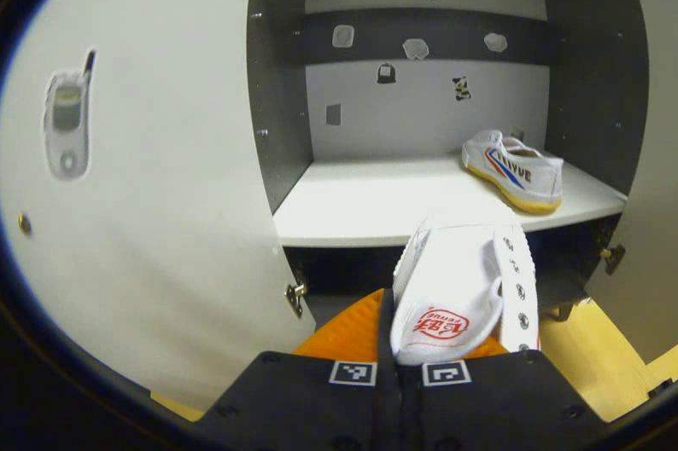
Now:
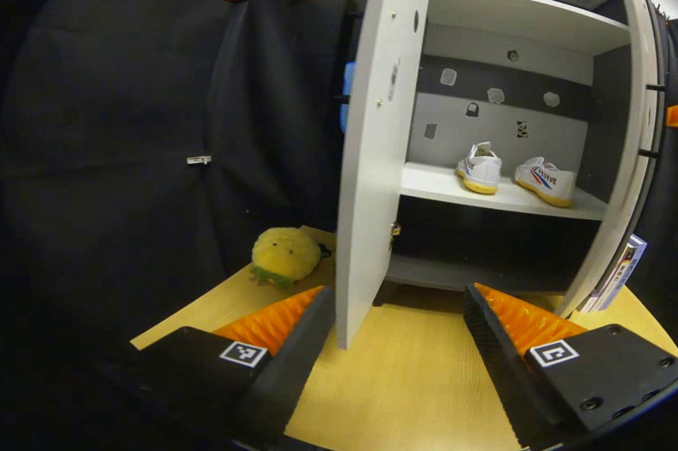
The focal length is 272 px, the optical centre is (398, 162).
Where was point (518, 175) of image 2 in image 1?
[467, 158]
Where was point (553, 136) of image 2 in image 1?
[505, 92]
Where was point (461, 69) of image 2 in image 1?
[360, 23]
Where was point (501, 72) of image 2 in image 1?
[419, 17]
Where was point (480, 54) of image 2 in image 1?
out of view
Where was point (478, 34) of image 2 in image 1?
out of view
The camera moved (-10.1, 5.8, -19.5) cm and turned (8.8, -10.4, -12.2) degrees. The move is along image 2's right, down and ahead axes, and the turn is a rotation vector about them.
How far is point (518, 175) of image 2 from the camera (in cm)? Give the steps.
Match in image 1: (467, 158)
Lens distortion: too large to triangulate
Estimated depth ≈ 60.5 cm
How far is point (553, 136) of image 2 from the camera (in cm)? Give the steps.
Match in image 1: (505, 92)
Lens distortion: too large to triangulate
Estimated depth ≈ 66.8 cm
